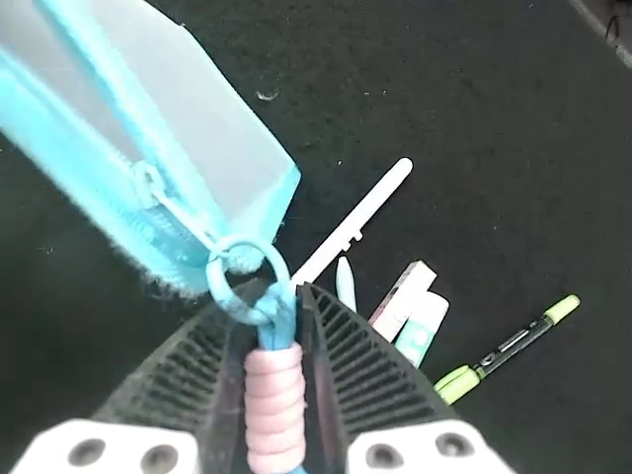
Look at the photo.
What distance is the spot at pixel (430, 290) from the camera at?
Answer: Close to 11.9 inches.
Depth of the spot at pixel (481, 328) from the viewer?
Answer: It's roughly 12.1 inches from the lens.
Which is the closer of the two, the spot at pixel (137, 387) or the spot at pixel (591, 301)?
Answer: The closer one is the spot at pixel (137, 387).
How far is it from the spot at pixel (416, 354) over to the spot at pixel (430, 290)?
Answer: ~2.0 inches
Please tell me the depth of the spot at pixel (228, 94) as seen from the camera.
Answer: About 11.8 inches.
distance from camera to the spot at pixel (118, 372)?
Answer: Close to 10.4 inches.
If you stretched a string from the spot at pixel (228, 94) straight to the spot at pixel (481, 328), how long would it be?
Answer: Just about 9.2 inches.
